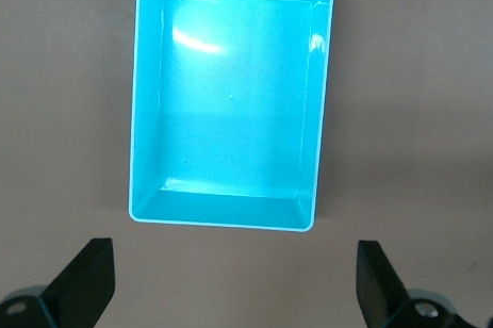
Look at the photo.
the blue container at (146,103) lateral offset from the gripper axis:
146 millimeters to the left.
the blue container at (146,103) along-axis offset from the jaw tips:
401 millimeters.
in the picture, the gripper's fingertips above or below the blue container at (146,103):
Below.
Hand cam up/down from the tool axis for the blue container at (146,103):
Up.
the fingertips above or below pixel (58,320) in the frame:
Above.
